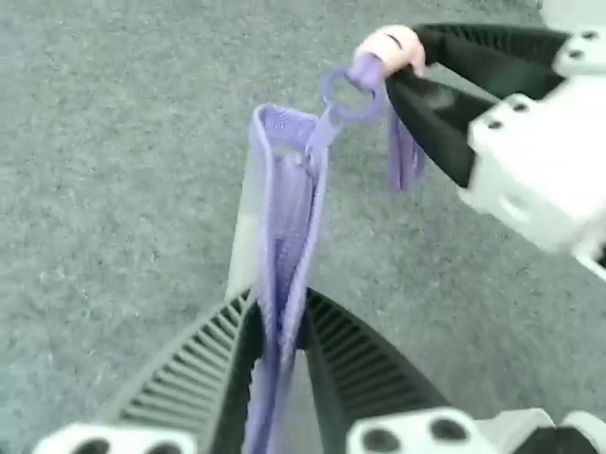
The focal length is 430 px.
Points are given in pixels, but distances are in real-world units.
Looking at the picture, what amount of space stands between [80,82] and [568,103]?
0.380 meters

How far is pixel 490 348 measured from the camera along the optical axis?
0.380m

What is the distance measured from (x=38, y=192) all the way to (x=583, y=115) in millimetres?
346

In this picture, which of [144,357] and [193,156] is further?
[193,156]

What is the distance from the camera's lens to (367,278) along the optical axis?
0.376m

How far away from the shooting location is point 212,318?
114 millimetres

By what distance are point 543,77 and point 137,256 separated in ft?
0.926

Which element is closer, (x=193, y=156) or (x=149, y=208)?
(x=149, y=208)

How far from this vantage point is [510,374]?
375mm

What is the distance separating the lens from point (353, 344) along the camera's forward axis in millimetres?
102

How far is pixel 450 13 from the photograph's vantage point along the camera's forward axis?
603 mm

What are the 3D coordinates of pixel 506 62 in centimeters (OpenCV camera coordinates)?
(8.3, -6.7, 17.5)

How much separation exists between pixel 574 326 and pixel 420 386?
0.415m

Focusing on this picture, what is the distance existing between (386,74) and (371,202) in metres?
0.238

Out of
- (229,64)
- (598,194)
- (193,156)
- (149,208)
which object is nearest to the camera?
(598,194)

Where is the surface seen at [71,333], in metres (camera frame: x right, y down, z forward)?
(-0.155, 0.072, 0.290)

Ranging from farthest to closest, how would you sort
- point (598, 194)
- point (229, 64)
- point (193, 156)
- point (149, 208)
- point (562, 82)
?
1. point (229, 64)
2. point (193, 156)
3. point (149, 208)
4. point (562, 82)
5. point (598, 194)

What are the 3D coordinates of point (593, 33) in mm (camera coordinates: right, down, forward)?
(105, -70, 154)

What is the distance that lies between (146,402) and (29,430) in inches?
9.38

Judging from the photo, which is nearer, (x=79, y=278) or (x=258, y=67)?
(x=79, y=278)

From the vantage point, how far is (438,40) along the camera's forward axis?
0.192 m

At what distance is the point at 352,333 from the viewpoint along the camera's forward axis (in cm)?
10.7

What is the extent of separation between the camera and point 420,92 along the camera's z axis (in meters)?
0.180
